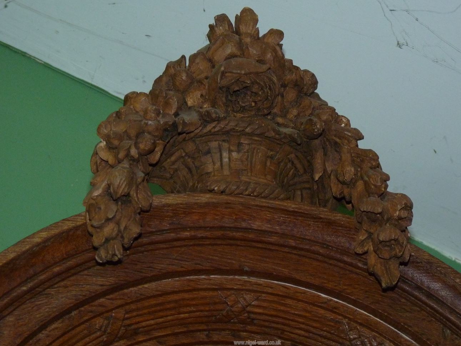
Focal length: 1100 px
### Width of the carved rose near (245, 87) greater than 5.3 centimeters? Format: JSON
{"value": true}

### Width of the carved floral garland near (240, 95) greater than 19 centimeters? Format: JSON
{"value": true}

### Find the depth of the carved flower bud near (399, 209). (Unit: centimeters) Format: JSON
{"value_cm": 105.3}

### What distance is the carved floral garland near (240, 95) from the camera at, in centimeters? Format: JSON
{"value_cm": 114.9}

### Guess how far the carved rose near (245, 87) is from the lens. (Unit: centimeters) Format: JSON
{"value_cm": 114.7}

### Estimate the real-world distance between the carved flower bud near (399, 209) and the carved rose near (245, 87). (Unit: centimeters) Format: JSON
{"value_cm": 21.5}

